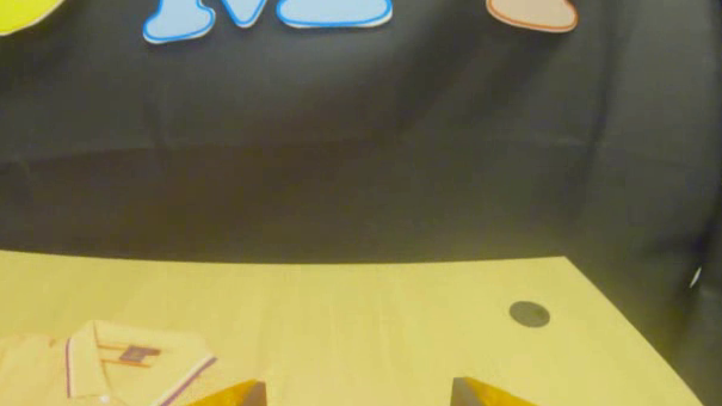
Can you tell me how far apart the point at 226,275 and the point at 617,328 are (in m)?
0.519

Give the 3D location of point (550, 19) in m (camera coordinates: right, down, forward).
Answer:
(0.267, -0.300, 0.434)

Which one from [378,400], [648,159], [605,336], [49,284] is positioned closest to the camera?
[378,400]

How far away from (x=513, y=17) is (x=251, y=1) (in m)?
0.351

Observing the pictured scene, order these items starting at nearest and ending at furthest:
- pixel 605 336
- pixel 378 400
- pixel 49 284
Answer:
pixel 378 400, pixel 605 336, pixel 49 284

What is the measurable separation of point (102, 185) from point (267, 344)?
38.2 centimetres

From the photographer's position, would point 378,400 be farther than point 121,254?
No

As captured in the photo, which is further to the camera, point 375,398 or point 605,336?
point 605,336

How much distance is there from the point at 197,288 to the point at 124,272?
0.132 metres

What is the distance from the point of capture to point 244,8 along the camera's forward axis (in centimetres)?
42.5

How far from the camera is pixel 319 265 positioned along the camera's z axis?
20.41 inches

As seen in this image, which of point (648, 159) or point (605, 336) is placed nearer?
point (605, 336)

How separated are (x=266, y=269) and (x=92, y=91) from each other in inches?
15.96

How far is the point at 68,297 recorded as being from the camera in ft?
1.279

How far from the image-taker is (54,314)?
35.2 cm

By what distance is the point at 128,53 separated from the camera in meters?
0.429

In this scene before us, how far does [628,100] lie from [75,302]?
2.785 feet

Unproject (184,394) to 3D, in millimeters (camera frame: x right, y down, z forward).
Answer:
(-162, 196, 279)

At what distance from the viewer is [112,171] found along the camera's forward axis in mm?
483

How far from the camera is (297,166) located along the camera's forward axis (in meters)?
0.501

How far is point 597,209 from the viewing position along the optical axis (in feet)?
1.679

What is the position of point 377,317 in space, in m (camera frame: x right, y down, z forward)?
(0.019, 0.147, 0.416)

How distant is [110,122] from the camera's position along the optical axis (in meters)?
0.459
